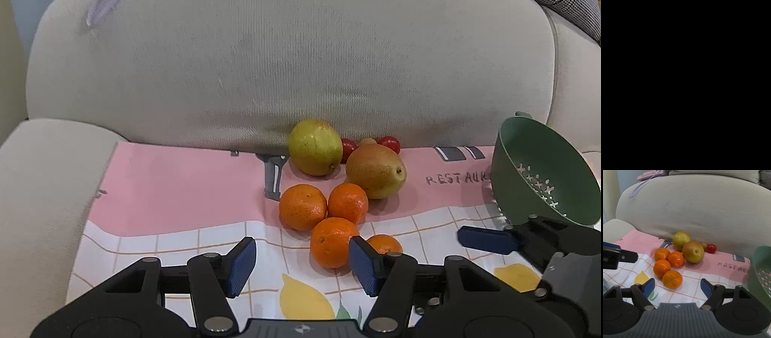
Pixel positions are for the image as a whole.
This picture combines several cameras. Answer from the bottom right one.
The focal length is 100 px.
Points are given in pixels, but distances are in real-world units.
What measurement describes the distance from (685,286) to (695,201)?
0.858ft

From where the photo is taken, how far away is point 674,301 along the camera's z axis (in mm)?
186

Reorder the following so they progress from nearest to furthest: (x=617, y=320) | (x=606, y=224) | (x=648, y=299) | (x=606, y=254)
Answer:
1. (x=617, y=320)
2. (x=606, y=254)
3. (x=648, y=299)
4. (x=606, y=224)

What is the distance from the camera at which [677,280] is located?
0.642 ft

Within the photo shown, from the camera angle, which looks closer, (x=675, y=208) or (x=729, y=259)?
(x=729, y=259)

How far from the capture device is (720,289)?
84 mm

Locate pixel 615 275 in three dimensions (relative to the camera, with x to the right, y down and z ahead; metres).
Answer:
(-0.196, 0.058, 0.207)

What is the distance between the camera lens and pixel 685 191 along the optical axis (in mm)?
290

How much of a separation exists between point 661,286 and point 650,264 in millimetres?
77

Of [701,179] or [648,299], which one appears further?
[701,179]

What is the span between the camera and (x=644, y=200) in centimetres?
35.0

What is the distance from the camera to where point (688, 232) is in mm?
334

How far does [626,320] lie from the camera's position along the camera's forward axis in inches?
1.52

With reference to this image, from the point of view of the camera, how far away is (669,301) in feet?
0.608

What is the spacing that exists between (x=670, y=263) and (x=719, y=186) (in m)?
0.293

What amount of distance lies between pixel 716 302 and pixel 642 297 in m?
0.058

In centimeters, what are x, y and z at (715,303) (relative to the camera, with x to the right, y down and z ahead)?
(2.2, 3.6, 6.2)
